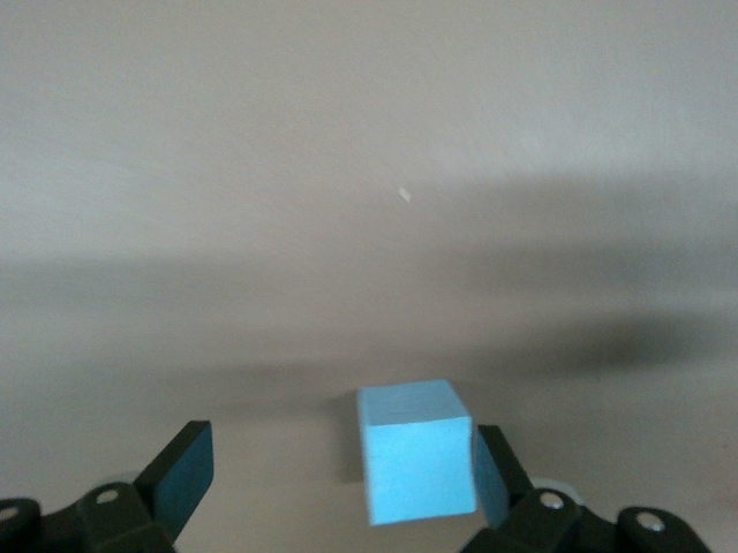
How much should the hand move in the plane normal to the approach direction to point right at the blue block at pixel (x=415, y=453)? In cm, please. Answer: 3.3 cm right and 3.3 cm down.
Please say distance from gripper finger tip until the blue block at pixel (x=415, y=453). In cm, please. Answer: 8.1 cm.
